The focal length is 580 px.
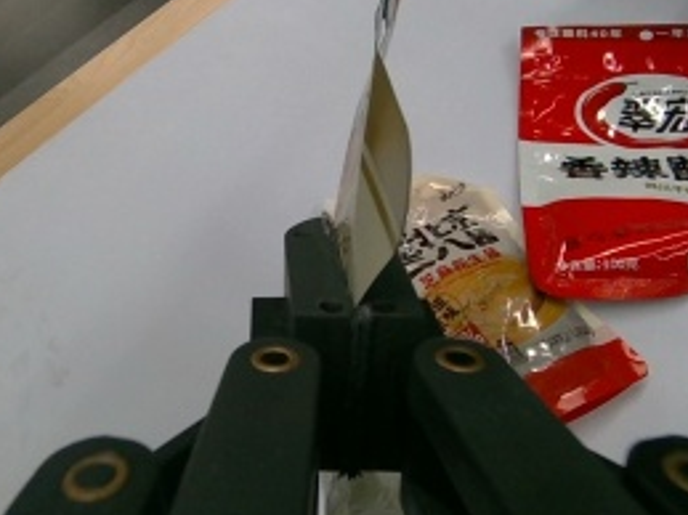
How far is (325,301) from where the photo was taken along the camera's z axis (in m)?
0.087

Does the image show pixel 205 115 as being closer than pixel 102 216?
No

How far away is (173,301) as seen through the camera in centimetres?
33.7

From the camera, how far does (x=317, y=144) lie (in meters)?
0.399

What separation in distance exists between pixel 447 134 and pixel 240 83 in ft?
0.554

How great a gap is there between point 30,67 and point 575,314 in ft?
5.594

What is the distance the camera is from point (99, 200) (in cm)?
39.0

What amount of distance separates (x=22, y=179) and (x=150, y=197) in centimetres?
11.4

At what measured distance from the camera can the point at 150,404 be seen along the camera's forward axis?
0.302 m

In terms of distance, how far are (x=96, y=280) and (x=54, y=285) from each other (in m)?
0.029

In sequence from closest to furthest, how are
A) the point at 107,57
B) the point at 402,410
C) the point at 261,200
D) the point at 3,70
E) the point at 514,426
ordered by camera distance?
the point at 514,426
the point at 402,410
the point at 261,200
the point at 107,57
the point at 3,70

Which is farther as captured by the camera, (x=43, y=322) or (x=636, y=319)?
(x=43, y=322)

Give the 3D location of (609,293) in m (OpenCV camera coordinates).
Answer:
(0.129, 0.017, 0.301)

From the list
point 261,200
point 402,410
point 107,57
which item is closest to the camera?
point 402,410

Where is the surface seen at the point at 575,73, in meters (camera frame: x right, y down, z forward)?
(0.153, -0.124, 0.402)

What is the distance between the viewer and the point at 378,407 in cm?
8.5

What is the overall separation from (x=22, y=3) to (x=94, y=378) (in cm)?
192.6

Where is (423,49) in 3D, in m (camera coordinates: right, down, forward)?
(0.060, -0.160, 0.444)

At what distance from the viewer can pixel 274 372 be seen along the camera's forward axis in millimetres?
71

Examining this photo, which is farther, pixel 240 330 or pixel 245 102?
pixel 245 102

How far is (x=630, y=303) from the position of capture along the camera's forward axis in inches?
12.27

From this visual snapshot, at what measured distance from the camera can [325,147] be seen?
396 millimetres

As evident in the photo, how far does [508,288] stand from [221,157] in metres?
0.213
